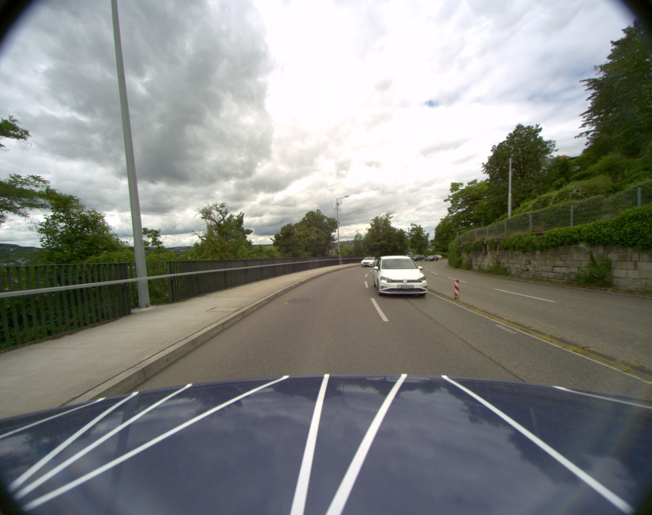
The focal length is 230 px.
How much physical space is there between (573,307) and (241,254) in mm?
17326

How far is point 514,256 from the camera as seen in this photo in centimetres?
1452

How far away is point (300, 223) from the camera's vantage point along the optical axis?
3681cm

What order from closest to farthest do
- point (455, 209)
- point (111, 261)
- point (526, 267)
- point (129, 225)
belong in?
point (129, 225) → point (111, 261) → point (526, 267) → point (455, 209)

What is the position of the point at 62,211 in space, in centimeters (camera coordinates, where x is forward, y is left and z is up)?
(675, 780, 144)

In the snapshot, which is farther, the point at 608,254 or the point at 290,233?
the point at 290,233

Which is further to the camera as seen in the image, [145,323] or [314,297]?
[314,297]

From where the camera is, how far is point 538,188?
22.8 metres

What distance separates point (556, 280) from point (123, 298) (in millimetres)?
17233

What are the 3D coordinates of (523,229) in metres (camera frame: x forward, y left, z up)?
(14.63, -12.51, 1.95)

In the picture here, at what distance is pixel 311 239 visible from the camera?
29.8 meters

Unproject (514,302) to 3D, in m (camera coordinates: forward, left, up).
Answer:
(8.13, -6.63, -1.51)

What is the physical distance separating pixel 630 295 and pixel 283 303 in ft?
40.8

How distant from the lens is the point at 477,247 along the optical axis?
19652mm

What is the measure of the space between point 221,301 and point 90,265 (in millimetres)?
3801

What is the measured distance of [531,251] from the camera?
12.6 meters

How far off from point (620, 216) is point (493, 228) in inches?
422

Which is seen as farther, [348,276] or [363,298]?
[348,276]

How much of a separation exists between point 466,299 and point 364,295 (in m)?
3.91

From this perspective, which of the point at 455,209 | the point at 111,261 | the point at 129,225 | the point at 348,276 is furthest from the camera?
the point at 455,209

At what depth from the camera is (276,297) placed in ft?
28.7

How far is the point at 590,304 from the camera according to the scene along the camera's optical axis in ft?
24.9

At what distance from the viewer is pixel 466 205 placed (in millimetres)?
38990
